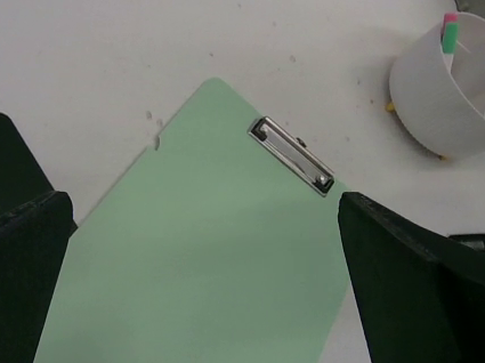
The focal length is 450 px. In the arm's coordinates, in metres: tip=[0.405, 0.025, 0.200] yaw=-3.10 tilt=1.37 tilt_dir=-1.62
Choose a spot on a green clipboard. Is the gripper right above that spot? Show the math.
Green clipboard: at (201, 288)
Going straight down, the gripper lands at: (100, 294)
Offset right in the picture ≈ 0.076 m
Offset up in the picture ≈ 0.010 m
Picture right, in the arm's axes = (cos(yaw), sin(yaw)) = (cos(-3.10), sin(-3.10)) = (-0.999, -0.042)
Picture up, in the arm's axes = (-sin(yaw), cos(yaw)) = (0.042, -0.999)
Move = offset right · picture right + offset up · picture up = 0.076 · (-0.999, -0.042) + 0.010 · (0.042, -0.999) = (-0.076, -0.013) m
New position = tip + move = (0.405, 0.025) + (-0.076, -0.013) = (0.329, 0.012) m
Distance to move = √((-0.076)² + (-0.013)²) = 0.077 m
Lined up (within 0.02 m)? 0.077 ≥ 0.02, so no
